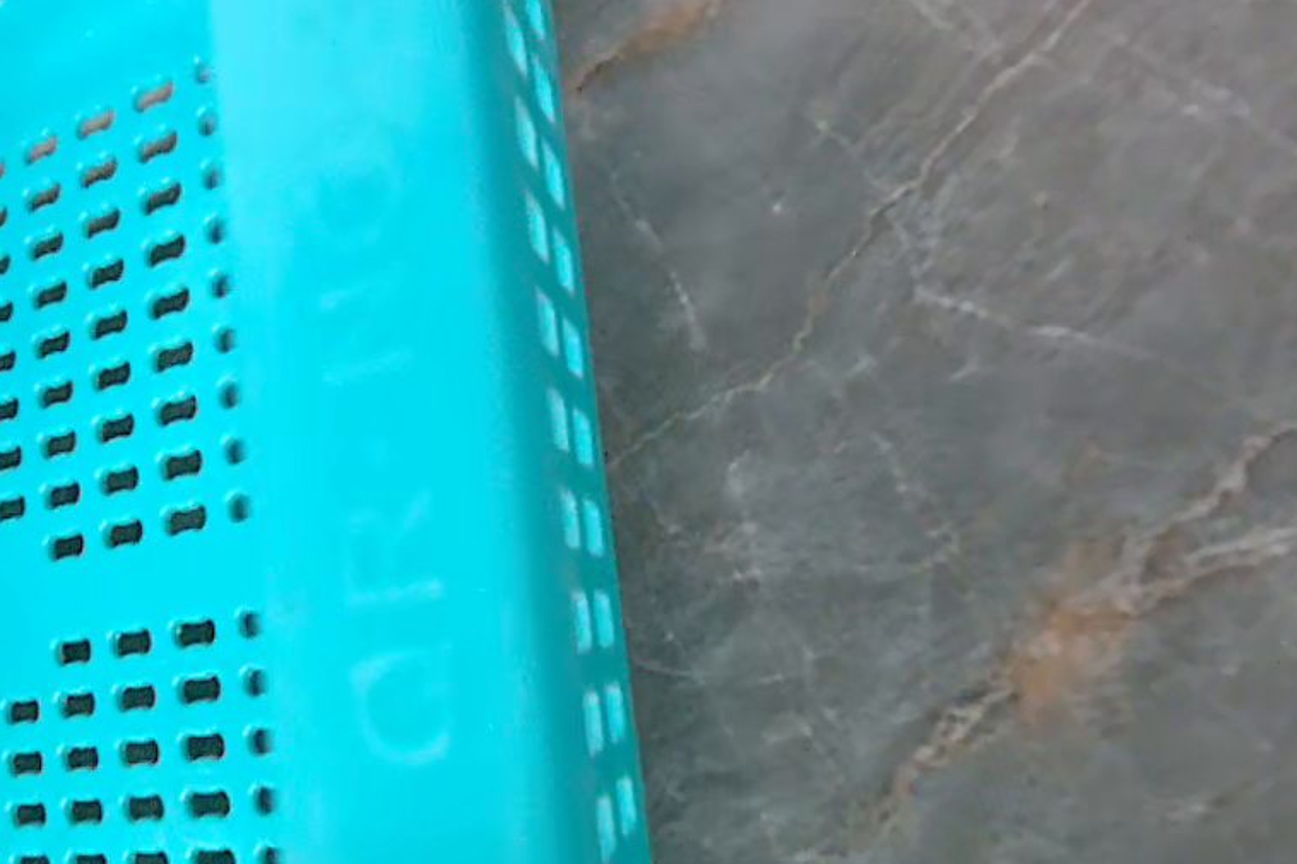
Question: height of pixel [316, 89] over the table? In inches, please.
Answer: Its height is 4.1 inches.

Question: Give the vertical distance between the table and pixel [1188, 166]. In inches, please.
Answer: Its height is 0.0 inches.

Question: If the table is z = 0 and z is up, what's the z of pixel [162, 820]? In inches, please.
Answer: It's 0.7 inches up.

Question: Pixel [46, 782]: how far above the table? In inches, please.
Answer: It's 0.8 inches up.

